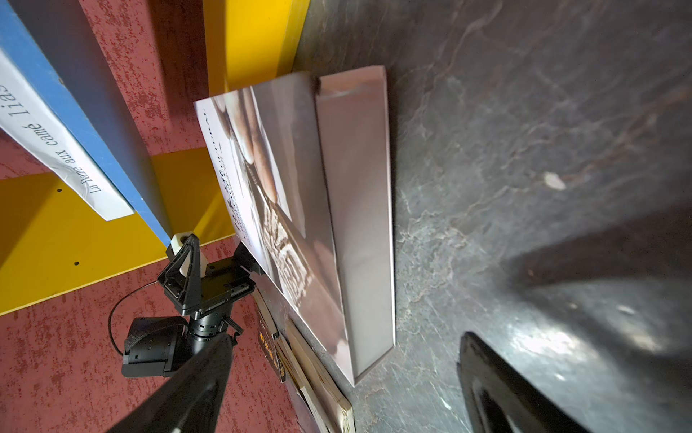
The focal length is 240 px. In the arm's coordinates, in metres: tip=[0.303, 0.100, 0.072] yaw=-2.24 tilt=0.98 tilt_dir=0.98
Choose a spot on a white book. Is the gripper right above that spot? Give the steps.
White book: pixel (92, 187)
Going straight down, the gripper lands at: (442, 283)
Offset right in the image: about -0.234 m
Offset up in the image: about 0.001 m
Image right, in the arm's axes = (cos(yaw), sin(yaw)) = (cos(-2.24), sin(-2.24)) = (-0.620, -0.784)
Image up, in the arm's axes = (-sin(yaw), cos(yaw)) = (0.784, -0.620)
Move = offset right * image right + offset up * image up = -0.234 * (-0.620, -0.784) + 0.001 * (0.784, -0.620) = (0.146, 0.183) m
New position = tip + move = (0.303, 0.100) + (0.146, 0.183) = (0.449, 0.283) m
Distance to move = sqrt(0.146^2 + 0.183^2) = 0.234 m
Lined up (within 0.02 m)? 0.234 >= 0.02, so no
